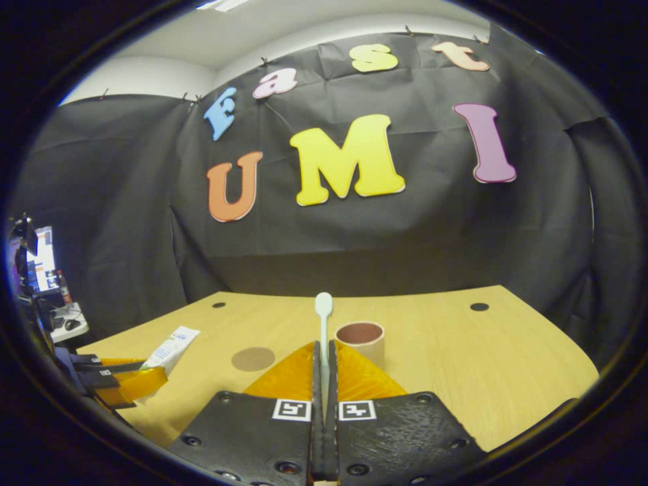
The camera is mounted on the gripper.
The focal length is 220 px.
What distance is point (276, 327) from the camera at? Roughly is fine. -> About 53 cm from the camera.
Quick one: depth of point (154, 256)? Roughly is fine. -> Around 76 cm.
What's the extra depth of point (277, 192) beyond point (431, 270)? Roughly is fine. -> Roughly 14 cm farther from the camera.
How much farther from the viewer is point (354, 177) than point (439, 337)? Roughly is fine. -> About 27 cm further away.
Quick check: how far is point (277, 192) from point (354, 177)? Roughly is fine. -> 28 cm
